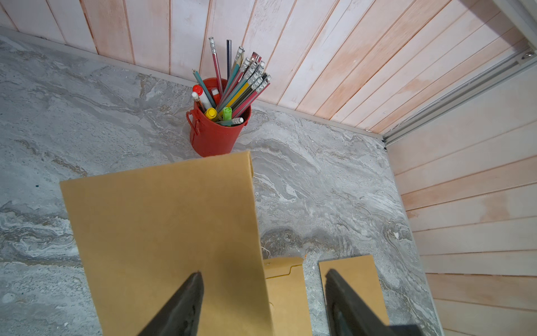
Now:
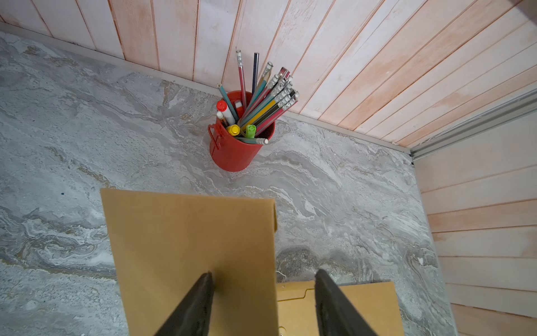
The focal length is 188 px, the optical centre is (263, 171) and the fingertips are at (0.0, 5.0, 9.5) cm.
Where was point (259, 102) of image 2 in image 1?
[234, 85]
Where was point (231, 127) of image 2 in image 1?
[208, 111]
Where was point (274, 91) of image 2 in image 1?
[246, 74]
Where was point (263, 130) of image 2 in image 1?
[241, 114]
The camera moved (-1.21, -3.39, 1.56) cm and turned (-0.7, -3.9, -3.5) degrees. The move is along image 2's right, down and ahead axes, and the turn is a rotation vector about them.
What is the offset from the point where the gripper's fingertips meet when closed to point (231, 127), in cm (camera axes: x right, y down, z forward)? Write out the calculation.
Same point in image 1: (208, 111)
Lens distortion: small
Corrected for the turn = (208, 111) rotated by (0.7, 3.9, 3.5) degrees = (225, 107)
Shift in y = 107 - 127 = -20 px
Pixels from centre = 107 - 171 = -64 px
Depth = (focal length · move down - pixels from centre · move ahead) / shift = (188 · (-3.39) - (-64) · 1.56) / (-20) = (-637.32 - (-99.84)) / (-20) = -537.48 / (-20) = 26.9 cm
Right of the camera ≈ -4.6 cm
Down from the camera ≈ -5.9 cm
From the fingertips = (right, down, depth) - fingertips = (-4.6, -5.9, 26.9) - (0.0, 5.0, 9.5) = (-4.6, -10.9, 17.4) cm
Between the fingers? no
